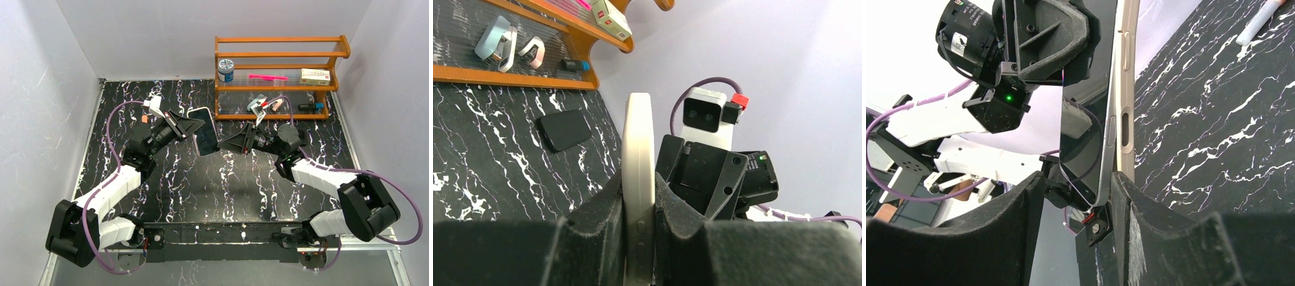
Gripper needs to go left or right to reach the white marker located at <1257, 21>? Right.
How far should you strafe to line up with the cream case located at <1129, 72>? Right by 2.8 cm.
Would moving the gripper 60 cm in its pointing direction leave it still before the white marker located at <1257, 21>? (Y/N) N.
How far in front of the tool tip does the cream case located at <1129, 72> sit along the approach axis, ignoring sideways offset? 2.8 cm.
